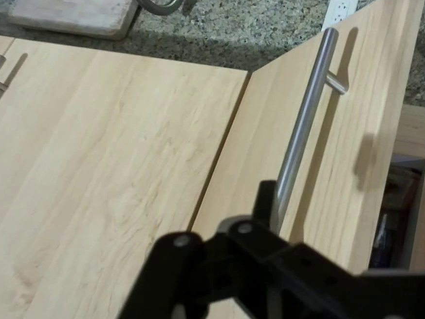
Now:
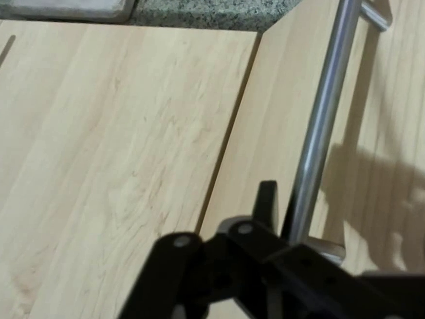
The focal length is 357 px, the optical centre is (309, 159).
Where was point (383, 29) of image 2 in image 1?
[342, 92]
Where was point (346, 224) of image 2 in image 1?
[306, 232]
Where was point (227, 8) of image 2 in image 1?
[219, 35]
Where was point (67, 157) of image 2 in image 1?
[72, 167]
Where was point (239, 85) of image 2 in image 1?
[229, 115]
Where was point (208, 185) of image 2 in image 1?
[197, 198]
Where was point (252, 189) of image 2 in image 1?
[236, 204]
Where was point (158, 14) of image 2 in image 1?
[154, 35]
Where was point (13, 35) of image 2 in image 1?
[25, 53]
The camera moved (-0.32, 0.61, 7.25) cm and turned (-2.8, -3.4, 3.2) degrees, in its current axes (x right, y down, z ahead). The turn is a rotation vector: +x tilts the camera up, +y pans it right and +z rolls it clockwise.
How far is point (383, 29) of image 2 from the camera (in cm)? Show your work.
Same point in image 1: (342, 92)
Lens distortion: small
Without the rotation = (342, 92) rotated by (2.8, 3.4, -3.2) degrees = (360, 71)
Shift in y = 71 − 29 = 42 px
Pixels from centre = 71 − 159 = -88 px
Depth = (focal length × move down − pixels from centre × move ahead) ÷ shift = (357 × 0.61 − (-88) × 7.25) ÷ 42 = (217.77 − (-638)) ÷ 42 = 855.77 ÷ 42 = 20.4 cm
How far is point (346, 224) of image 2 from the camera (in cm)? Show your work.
Same point in image 1: (306, 232)
Lens distortion: small
Without the rotation = (306, 232) rotated by (2.8, 3.4, -3.2) degrees = (331, 214)
Shift in x = 331 − 346 = -15 px
Pixels from centre = 331 − 309 = 22 px
Depth = (focal length × move right − pixels from centre × move ahead) ÷ shift = (357 × (-0.32) − 22 × 7.25) ÷ (-15) = (-114.24 − 159.5) ÷ (-15) = -273.74 ÷ (-15) = 18.2 cm
